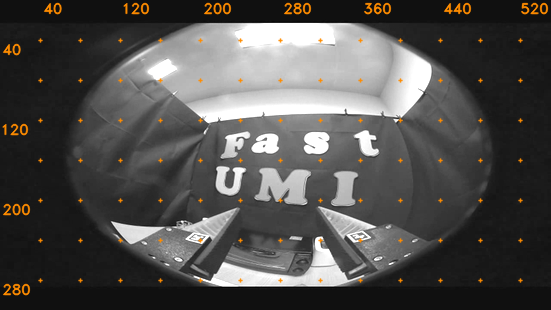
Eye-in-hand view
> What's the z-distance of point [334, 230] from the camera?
87 millimeters.
